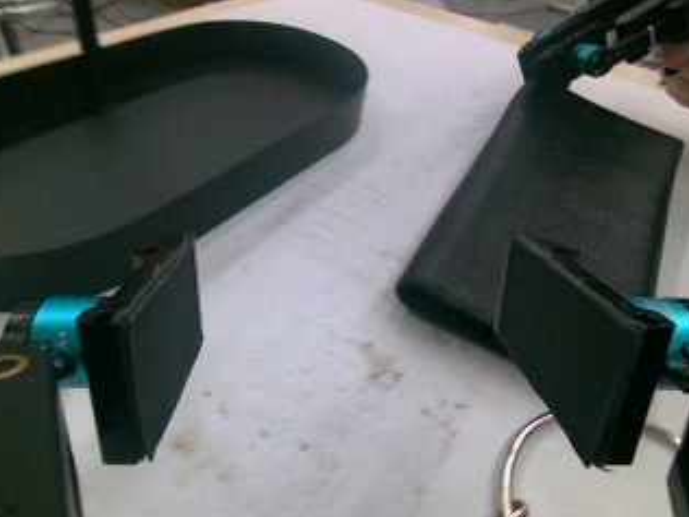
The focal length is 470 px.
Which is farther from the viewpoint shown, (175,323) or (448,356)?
(448,356)

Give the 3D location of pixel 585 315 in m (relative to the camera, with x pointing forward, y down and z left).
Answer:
(0.082, 0.010, -0.040)

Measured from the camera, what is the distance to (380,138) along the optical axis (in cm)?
31.1

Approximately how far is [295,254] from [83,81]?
0.187 m

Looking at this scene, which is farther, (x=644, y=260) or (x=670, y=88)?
(x=670, y=88)

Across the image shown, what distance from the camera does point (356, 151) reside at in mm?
297

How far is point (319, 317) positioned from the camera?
198 mm

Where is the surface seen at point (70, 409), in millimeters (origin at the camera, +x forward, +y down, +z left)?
(154, 51, 94)

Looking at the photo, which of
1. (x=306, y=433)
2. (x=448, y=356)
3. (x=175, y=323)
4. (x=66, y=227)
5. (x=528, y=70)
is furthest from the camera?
(x=528, y=70)

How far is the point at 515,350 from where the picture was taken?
106mm

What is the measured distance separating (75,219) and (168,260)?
0.532ft

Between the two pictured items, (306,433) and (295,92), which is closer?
(306,433)

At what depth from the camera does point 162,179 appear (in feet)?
0.822

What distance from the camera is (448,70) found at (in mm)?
410

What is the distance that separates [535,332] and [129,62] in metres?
0.317

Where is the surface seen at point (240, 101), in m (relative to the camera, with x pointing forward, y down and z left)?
(0.326, -0.110, 0.073)

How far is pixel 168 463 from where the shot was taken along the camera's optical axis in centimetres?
14.7

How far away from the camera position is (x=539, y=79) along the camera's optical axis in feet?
0.963

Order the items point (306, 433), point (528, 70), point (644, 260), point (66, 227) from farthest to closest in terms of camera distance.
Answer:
point (528, 70)
point (644, 260)
point (66, 227)
point (306, 433)

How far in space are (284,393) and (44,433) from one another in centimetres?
12.3

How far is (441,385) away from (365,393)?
3.0 centimetres

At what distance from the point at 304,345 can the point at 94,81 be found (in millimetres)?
224

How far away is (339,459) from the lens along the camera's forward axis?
0.156 meters
